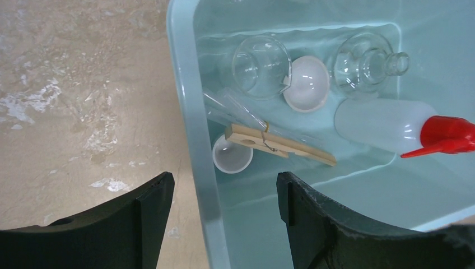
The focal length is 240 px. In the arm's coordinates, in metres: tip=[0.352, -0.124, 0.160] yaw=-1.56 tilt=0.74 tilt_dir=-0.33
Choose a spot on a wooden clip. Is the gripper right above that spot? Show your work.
Wooden clip: pixel (243, 135)
Where the gripper would land: (198, 141)
Gap right in the picture: about 0.035 m
Gap up in the picture: about 0.013 m
Picture right, in the arm's axes = (cos(yaw), sin(yaw)) = (cos(-1.56), sin(-1.56)) = (0.011, -1.000)
Picture up, in the arm's axes = (-sin(yaw), cos(yaw)) = (1.000, 0.011)
Move = gap right * picture right + gap up * picture up = 0.035 * (0.011, -1.000) + 0.013 * (1.000, 0.011) = (0.013, -0.035) m
Target = tip + move = (0.352, -0.124) + (0.013, -0.035) = (0.365, -0.159) m
Length of the move = sqrt(0.013^2 + (-0.035)^2) = 0.037 m
Lined up (within 0.02 m)? 0.037 >= 0.02, so no
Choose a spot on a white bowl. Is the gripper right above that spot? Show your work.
White bowl: pixel (306, 94)
Where the gripper would land: (198, 141)
Gap right in the picture: about 0.131 m
Gap up in the picture: about 0.055 m
Picture right, in the arm's axes = (cos(yaw), sin(yaw)) = (cos(-1.56), sin(-1.56)) = (0.011, -1.000)
Picture up, in the arm's axes = (-sin(yaw), cos(yaw)) = (1.000, 0.011)
Move = gap right * picture right + gap up * picture up = 0.131 * (0.011, -1.000) + 0.055 * (1.000, 0.011) = (0.056, -0.130) m
Target = tip + move = (0.352, -0.124) + (0.056, -0.130) = (0.408, -0.254) m
Length of the move = sqrt(0.056^2 + (-0.130)^2) = 0.142 m
Lined up (within 0.02 m)? 0.142 >= 0.02, so no
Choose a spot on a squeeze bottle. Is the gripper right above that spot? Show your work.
Squeeze bottle: pixel (400, 126)
Where the gripper would land: (198, 141)
Gap right in the picture: about 0.191 m
Gap up in the picture: about 0.022 m
Picture right, in the arm's axes = (cos(yaw), sin(yaw)) = (cos(-1.56), sin(-1.56)) = (0.011, -1.000)
Picture up, in the arm's axes = (-sin(yaw), cos(yaw)) = (1.000, 0.011)
Move = gap right * picture right + gap up * picture up = 0.191 * (0.011, -1.000) + 0.022 * (1.000, 0.011) = (0.024, -0.191) m
Target = tip + move = (0.352, -0.124) + (0.024, -0.191) = (0.376, -0.315) m
Length of the move = sqrt(0.024^2 + (-0.191)^2) = 0.193 m
Lined up (within 0.02 m)? 0.193 >= 0.02, so no
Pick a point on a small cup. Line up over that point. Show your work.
Small cup: pixel (256, 67)
Where the gripper would land: (198, 141)
Gap right in the picture: about 0.061 m
Gap up in the picture: about 0.082 m
Picture right, in the arm's axes = (cos(yaw), sin(yaw)) = (cos(-1.56), sin(-1.56)) = (0.011, -1.000)
Picture up, in the arm's axes = (-sin(yaw), cos(yaw)) = (1.000, 0.011)
Move = gap right * picture right + gap up * picture up = 0.061 * (0.011, -1.000) + 0.082 * (1.000, 0.011) = (0.083, -0.060) m
Target = tip + move = (0.352, -0.124) + (0.083, -0.060) = (0.435, -0.184) m
Length of the move = sqrt(0.083^2 + (-0.060)^2) = 0.102 m
Lined up to begin with (within 0.02 m)? 0.102 >= 0.02, so no
